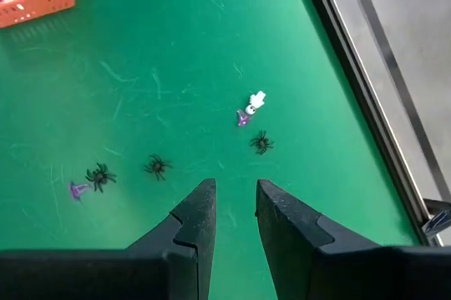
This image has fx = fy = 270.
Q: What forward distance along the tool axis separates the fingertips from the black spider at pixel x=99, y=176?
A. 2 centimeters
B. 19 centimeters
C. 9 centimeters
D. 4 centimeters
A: B. 19 centimeters
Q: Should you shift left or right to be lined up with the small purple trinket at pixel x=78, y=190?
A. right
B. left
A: B. left
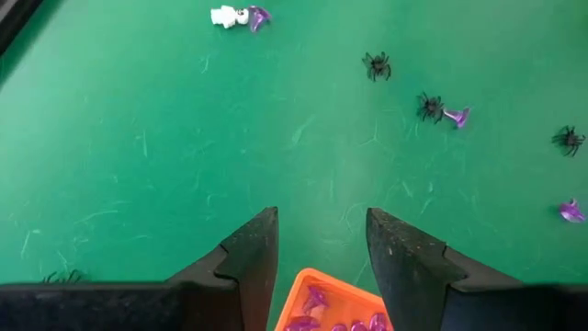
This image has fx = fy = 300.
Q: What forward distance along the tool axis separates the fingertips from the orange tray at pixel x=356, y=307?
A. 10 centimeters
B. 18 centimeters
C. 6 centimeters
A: A. 10 centimeters
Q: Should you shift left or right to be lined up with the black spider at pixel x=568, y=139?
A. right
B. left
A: A. right
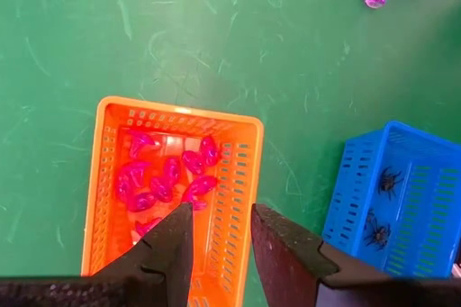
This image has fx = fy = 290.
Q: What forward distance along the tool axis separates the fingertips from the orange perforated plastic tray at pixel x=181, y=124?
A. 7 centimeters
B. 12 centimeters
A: B. 12 centimeters
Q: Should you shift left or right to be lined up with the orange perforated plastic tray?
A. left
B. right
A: A. left
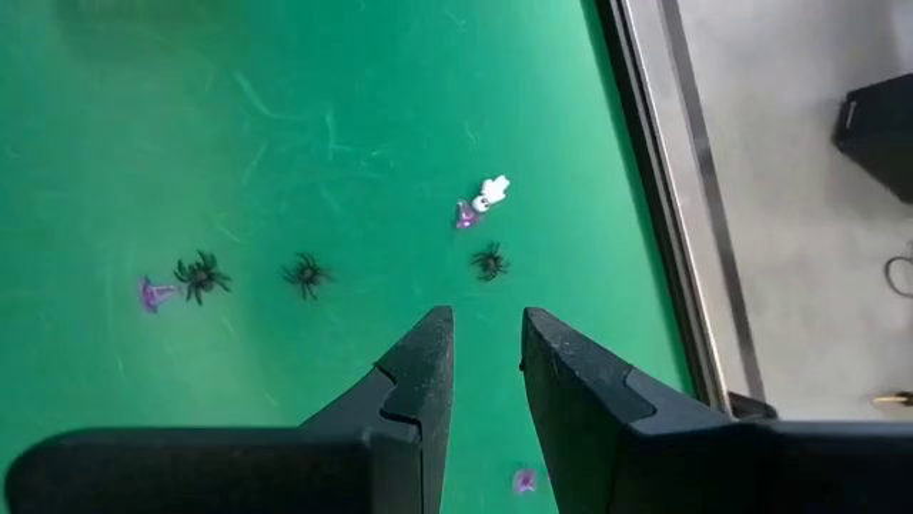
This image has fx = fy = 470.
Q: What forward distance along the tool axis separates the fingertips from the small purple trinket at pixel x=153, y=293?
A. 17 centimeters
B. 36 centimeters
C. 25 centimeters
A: A. 17 centimeters
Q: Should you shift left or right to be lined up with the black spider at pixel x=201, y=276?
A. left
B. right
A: A. left
